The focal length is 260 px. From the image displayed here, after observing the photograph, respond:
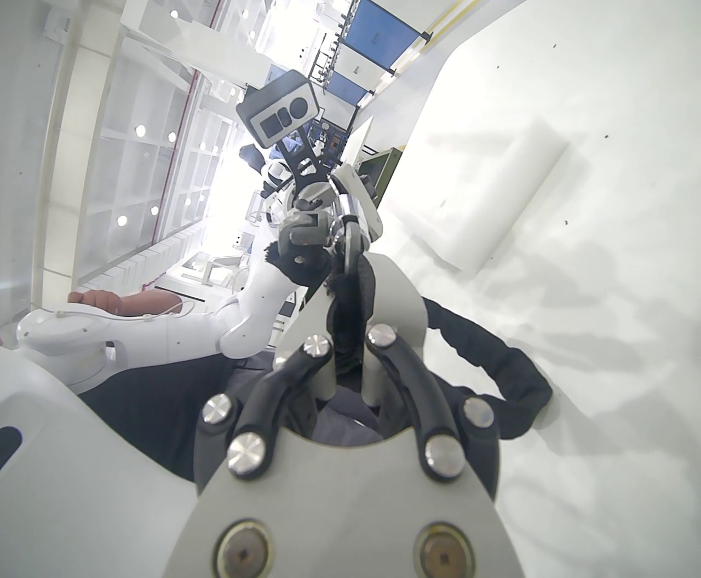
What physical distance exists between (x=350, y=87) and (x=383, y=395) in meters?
5.976

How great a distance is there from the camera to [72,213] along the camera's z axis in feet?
10.647

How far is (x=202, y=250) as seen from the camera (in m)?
5.589

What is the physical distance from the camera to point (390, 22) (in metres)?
3.093

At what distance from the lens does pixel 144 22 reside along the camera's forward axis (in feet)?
8.993

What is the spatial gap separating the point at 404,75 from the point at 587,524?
460.7cm

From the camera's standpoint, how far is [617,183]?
0.630 feet

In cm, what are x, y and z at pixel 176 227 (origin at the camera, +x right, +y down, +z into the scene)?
(-363.2, -110.2, 538.2)

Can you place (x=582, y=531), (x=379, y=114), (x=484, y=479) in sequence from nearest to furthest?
(x=484, y=479) < (x=582, y=531) < (x=379, y=114)

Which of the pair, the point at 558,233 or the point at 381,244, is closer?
the point at 558,233

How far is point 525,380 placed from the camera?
0.650ft

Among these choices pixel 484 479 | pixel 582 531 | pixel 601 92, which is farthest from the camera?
pixel 601 92

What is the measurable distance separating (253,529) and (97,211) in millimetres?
5386

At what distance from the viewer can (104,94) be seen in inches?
114.93

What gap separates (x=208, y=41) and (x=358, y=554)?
5.034m

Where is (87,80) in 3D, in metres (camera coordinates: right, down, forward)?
(-3.129, -2.389, 2.771)

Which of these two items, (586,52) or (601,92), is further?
(586,52)

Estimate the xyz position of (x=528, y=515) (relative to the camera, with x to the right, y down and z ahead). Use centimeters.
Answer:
(13.0, 17.0, 17.5)

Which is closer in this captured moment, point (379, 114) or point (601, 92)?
point (601, 92)

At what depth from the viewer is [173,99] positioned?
14.208 ft

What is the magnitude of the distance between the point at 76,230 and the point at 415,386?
501.3 centimetres

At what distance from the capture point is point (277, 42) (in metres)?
4.681

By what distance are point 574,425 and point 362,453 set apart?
20.2 centimetres
